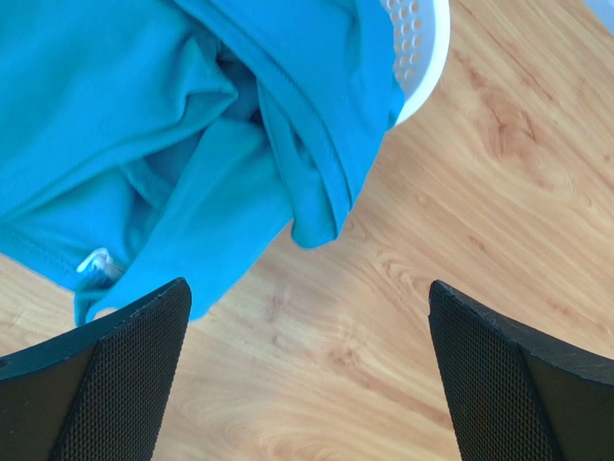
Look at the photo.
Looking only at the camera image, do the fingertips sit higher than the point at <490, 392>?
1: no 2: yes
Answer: 2
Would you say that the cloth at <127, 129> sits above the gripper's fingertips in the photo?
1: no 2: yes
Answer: 2
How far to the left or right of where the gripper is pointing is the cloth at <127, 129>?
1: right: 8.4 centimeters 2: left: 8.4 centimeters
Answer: 2
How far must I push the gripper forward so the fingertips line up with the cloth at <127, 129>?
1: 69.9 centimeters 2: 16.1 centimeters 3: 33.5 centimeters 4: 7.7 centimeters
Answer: 4
